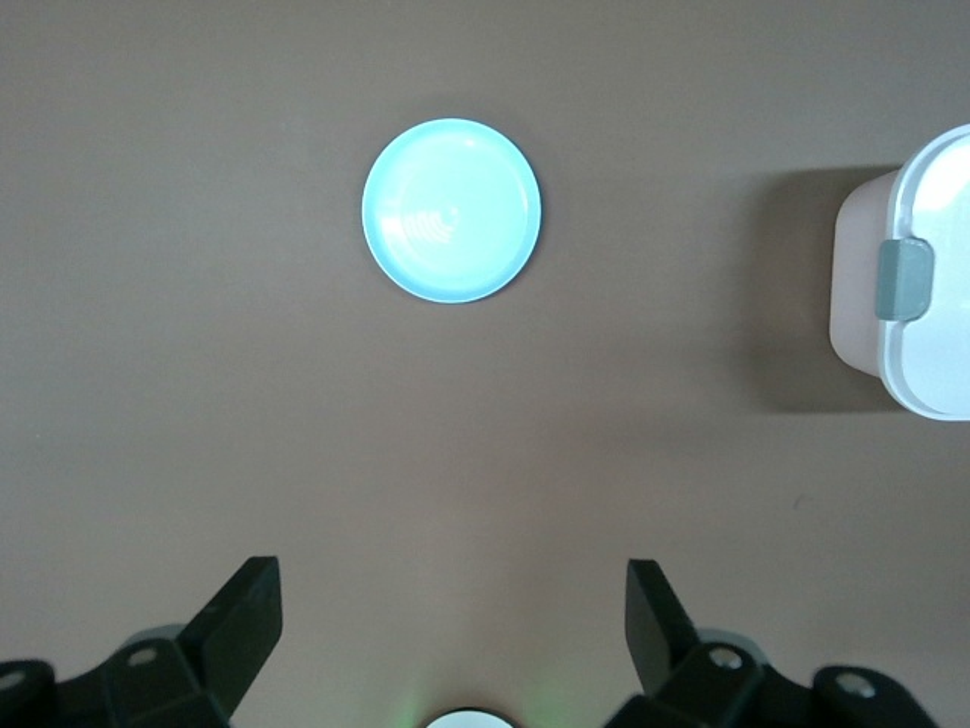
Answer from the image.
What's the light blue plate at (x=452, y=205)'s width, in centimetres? Probably around 18.4 cm.
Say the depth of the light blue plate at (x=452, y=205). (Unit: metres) I'd say 0.615 m.
